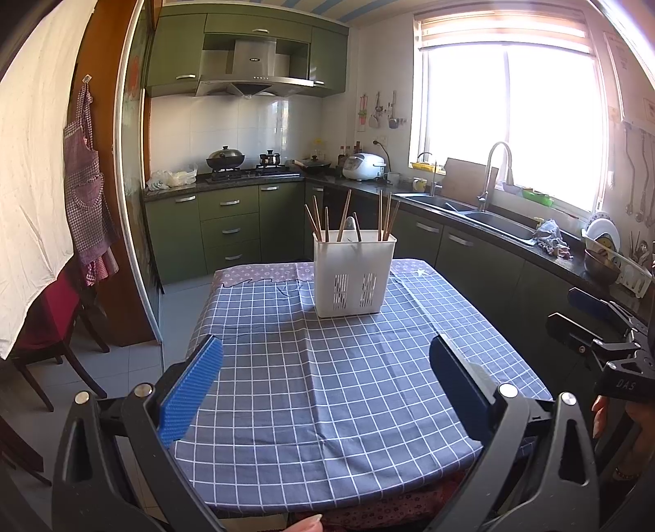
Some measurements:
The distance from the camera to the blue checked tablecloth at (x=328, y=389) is 33 centimeters.
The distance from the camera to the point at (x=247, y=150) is 210 centimeters.
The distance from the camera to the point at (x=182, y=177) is 163 centimeters.
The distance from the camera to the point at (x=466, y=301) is 54 centimeters.
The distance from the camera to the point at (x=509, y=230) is 105 centimeters.
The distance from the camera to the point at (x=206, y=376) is 9 centimeters.
